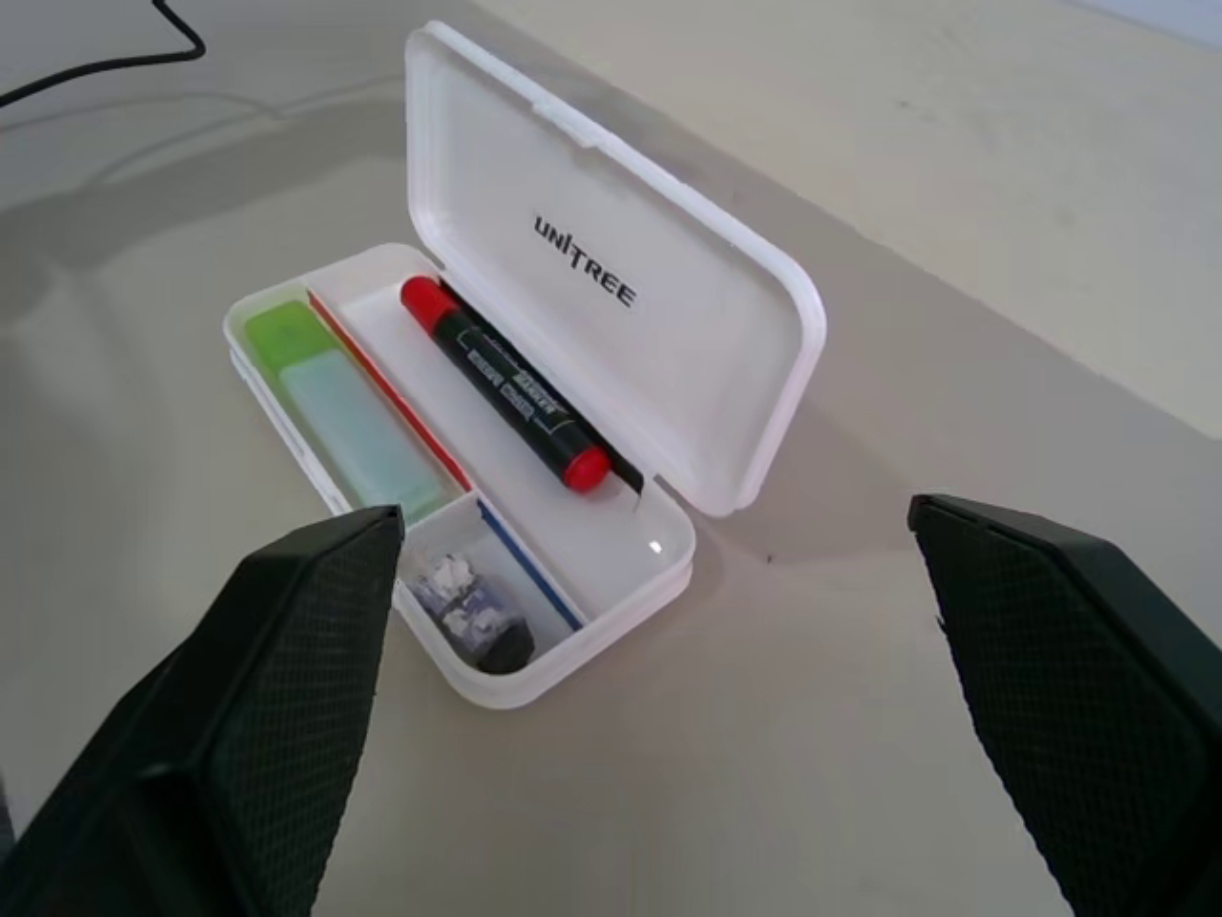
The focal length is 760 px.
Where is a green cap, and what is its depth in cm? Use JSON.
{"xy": [287, 335], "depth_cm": 28.8}
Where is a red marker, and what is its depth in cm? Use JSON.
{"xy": [524, 400], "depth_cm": 26.8}
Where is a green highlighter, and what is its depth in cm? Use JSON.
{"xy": [379, 459], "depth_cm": 26.1}
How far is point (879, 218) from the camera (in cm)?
38.9
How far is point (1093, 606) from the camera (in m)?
0.068
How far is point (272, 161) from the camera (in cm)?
40.7
